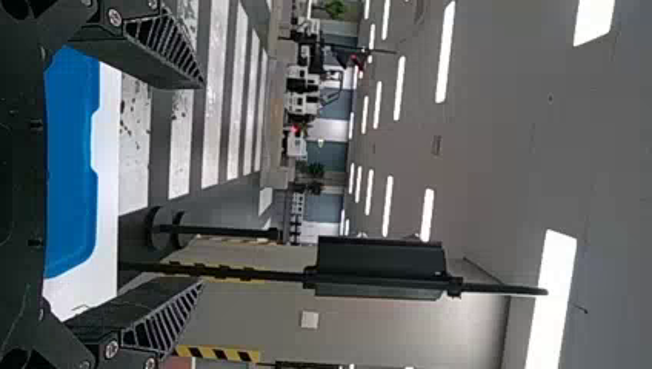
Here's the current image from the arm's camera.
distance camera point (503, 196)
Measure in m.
It's about 2.813 meters away.

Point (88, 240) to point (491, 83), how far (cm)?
Somewhere around 352.5 centimeters.

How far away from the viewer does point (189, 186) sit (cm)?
The depth is 303.5 centimeters.

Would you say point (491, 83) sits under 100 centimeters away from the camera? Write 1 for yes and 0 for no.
0

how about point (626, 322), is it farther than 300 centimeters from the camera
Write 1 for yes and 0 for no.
0

